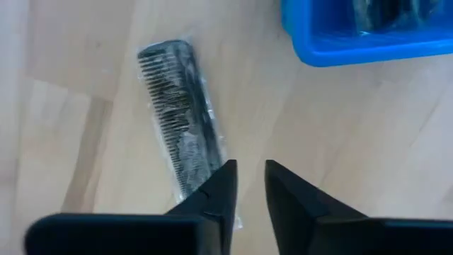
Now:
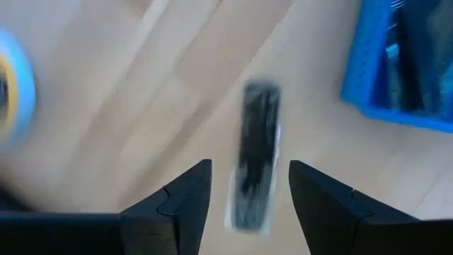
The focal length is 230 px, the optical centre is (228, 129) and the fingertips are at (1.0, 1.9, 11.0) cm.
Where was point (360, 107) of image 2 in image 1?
[298, 52]
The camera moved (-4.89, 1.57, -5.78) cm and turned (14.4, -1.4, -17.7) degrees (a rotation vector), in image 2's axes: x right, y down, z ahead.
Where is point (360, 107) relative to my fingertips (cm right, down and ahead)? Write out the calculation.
In image 1: (298, 52)
Lens distortion: small
Corrected for the turn = (298, 52) rotated by (-14.4, 1.4, 17.7) degrees = (312, 136)
Parallax in x = 312 - 360 = -48 px
Pixels from centre = 312 - 228 = 84 px
Depth = (focal length * move right - pixels from centre * move ahead) / parallax = (230 * (-4.89) - 84 * (-5.78)) / (-48) = (-1124.7 - (-485.52)) / (-48) = -639.18 / (-48) = 13.3 cm
Right of the camera = (x - centre x) * depth / focal length = (360 - 228) * 13.3 / 230 = 7.6 cm
Down from the camera = (y - centre y) * depth / focal length = (107 - 129) * 13.3 / 230 = -1.3 cm
Offset = (right, down, depth) - fingertips = (7.6, -1.3, 13.3) - (1.0, 1.9, 11.0) = (6.6, -3.2, 2.3) cm
Is that point where the fingertips would close? no
